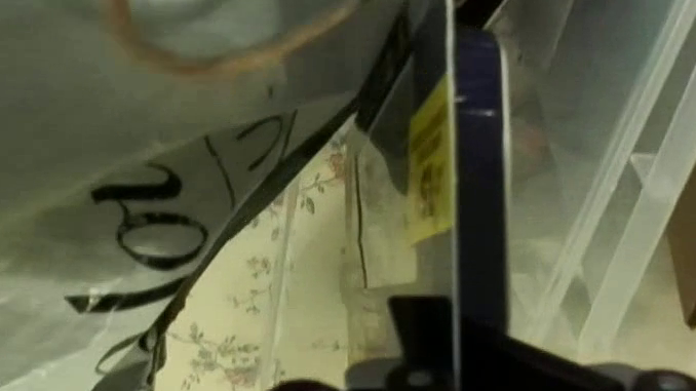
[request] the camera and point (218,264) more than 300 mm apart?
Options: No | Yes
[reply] Yes
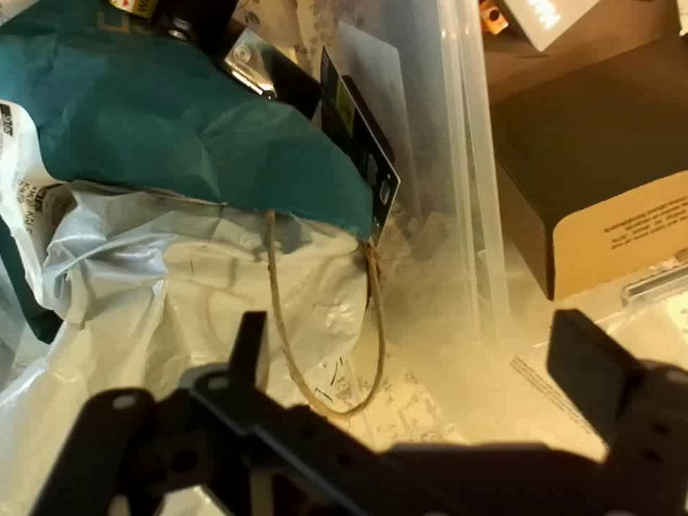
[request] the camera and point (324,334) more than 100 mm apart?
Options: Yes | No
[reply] Yes
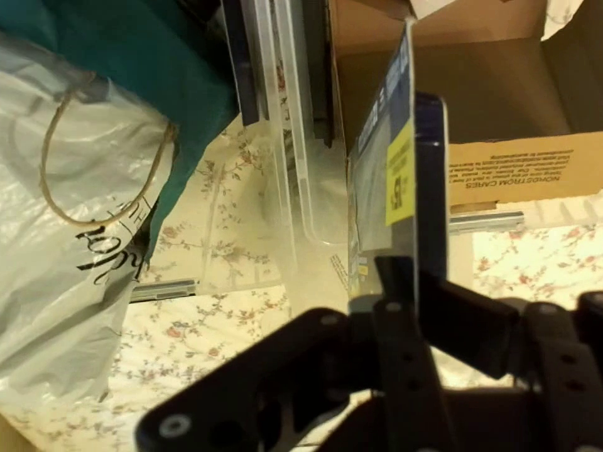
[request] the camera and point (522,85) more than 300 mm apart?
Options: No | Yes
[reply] Yes
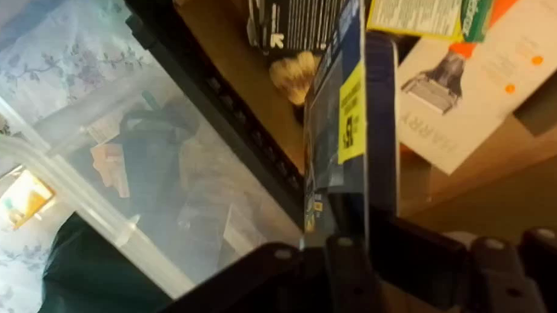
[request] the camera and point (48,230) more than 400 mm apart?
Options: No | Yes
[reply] Yes
